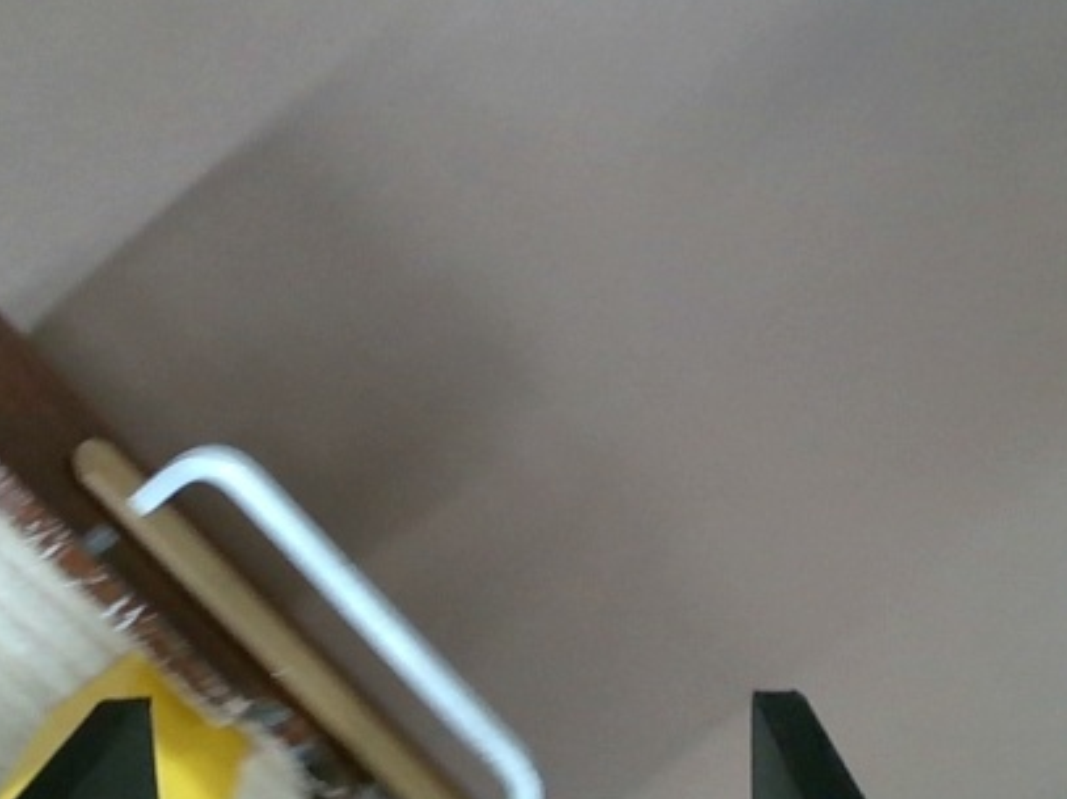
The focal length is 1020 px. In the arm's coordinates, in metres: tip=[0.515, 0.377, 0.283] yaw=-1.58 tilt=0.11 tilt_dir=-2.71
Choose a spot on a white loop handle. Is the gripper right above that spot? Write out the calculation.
White loop handle: pixel (226, 470)
Spot straight below the gripper: (457, 343)
Error right in the image ≈ -0.068 m
Error up in the image ≈ -0.005 m
Image right, in the arm's axes = (cos(yaw), sin(yaw)) = (cos(-1.58), sin(-1.58)) = (-0.009, -1.000)
Image up, in the arm's axes = (-sin(yaw), cos(yaw)) = (1.000, -0.009)
Move = error right × image right + error up × image up = -0.068 × (-0.009, -1.000) + (-0.005) × (1.000, -0.009) = (-0.004, 0.068) m
Target = tip + move = (0.515, 0.377) + (-0.004, 0.068) = (0.511, 0.445) m
Distance to move = √((-0.004)² + 0.068²) = 0.068 m
Lined up (within 0.02 m)? 0.068 ≥ 0.02, so no
